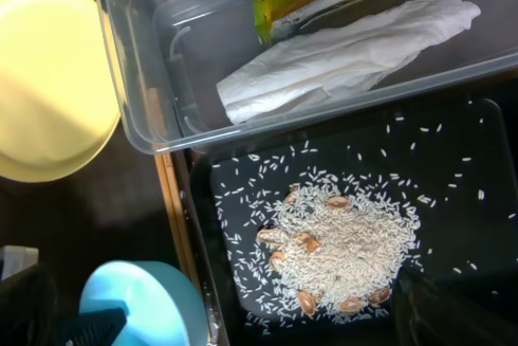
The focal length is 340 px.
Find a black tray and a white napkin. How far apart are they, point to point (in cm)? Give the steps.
Black tray: at (476, 171), depth ≈ 28.0 cm
White napkin: at (338, 50), depth ≈ 26.6 cm
Gap in the image plane ≈ 15.2 cm
Depth gap = 28.0 - 26.6 = 1.4 cm
Distance = √(gap in the image plane² + depth gap²) = √(15.2² + 1.4²) = 15.3 cm
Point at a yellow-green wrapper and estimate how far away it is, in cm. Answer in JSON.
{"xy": [308, 2], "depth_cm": 26.7}
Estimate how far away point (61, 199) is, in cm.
33.6
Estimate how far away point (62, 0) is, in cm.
32.1
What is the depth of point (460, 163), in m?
0.282
